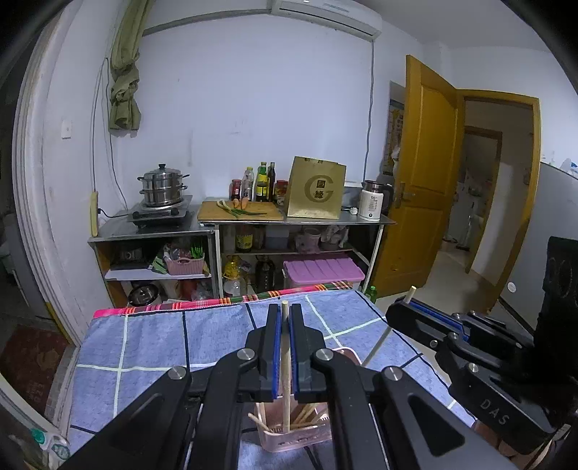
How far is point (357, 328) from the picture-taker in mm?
516

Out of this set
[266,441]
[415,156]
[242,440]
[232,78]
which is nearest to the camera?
[266,441]

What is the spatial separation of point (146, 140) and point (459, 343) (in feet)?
5.44

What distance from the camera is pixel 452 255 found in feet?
9.19

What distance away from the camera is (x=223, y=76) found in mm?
1066

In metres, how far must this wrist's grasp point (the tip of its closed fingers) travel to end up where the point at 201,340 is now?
0.39

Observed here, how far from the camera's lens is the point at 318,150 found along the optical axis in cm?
146.5

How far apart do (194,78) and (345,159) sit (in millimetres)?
1247

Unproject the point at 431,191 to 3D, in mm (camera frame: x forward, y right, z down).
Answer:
(1418, 1132, -483)

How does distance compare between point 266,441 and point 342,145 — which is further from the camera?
point 342,145

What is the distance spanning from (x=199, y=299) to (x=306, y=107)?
1495mm

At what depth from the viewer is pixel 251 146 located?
1.34 m

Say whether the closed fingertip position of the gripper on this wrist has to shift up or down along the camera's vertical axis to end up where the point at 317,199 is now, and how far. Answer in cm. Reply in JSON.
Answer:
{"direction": "up", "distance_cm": 31.7}

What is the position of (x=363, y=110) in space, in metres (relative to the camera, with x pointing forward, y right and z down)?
(1.376, 0.597, -1.092)

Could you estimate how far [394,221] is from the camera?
135.2 cm

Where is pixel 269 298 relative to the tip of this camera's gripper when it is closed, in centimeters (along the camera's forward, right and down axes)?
(44.3, -4.3, 8.5)

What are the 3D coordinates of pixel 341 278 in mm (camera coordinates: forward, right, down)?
(1428, 361, 169)

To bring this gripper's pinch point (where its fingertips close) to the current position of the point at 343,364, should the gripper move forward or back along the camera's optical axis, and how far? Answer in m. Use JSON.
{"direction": "back", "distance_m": 0.060}

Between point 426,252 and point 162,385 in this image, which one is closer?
point 162,385

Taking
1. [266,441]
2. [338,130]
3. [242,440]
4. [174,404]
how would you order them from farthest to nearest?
[338,130]
[242,440]
[266,441]
[174,404]

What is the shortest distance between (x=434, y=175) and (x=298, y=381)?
183.8 centimetres

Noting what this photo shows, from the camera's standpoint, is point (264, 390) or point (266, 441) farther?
point (266, 441)

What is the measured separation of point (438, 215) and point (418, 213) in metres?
0.30

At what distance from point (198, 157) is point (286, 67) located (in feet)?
2.88

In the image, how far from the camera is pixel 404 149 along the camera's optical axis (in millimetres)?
1203

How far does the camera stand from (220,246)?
1226mm

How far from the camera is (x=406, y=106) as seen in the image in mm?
1076
